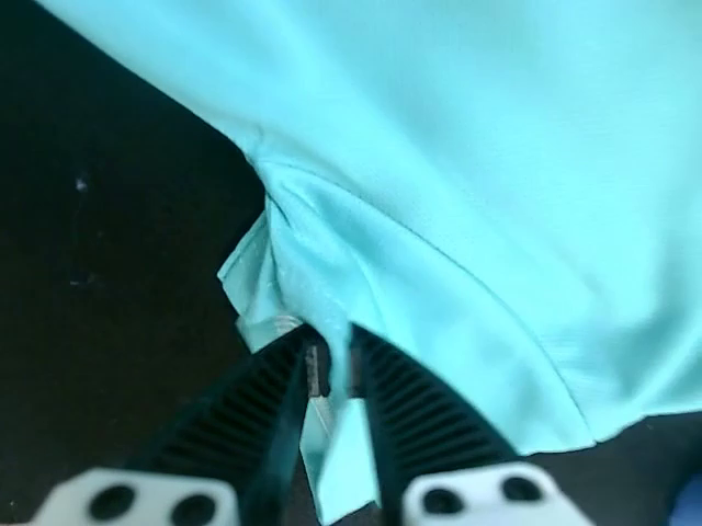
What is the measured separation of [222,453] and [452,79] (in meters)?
0.102

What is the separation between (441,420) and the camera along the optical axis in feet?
0.310

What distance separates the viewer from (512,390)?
0.516 ft

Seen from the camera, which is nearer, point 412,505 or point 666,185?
point 412,505

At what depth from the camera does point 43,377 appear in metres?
0.181

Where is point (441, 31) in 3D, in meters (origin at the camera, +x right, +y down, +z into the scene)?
(0.024, -0.056, 0.124)

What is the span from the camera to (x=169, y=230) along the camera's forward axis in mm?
156

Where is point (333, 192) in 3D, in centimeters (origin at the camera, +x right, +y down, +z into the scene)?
(-0.3, -1.7, 13.4)

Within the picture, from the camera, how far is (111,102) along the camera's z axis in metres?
0.140

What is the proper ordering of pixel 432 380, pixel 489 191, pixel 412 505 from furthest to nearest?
pixel 489 191, pixel 432 380, pixel 412 505

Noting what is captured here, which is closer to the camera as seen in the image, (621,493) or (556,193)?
(556,193)

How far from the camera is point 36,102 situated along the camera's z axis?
0.140 m

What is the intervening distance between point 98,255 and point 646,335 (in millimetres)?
174

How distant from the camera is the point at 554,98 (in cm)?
13.0

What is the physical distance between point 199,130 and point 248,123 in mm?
23

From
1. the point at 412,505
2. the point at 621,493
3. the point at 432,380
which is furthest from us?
the point at 621,493

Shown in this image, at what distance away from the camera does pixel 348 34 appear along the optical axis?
12.4 cm

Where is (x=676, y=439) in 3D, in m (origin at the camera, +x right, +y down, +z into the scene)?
(0.126, 0.070, 0.190)

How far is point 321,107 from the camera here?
0.128m

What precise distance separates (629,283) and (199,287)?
5.28 inches

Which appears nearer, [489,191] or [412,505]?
[412,505]

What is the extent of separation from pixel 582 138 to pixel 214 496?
122 mm

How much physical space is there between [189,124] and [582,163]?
0.110 meters
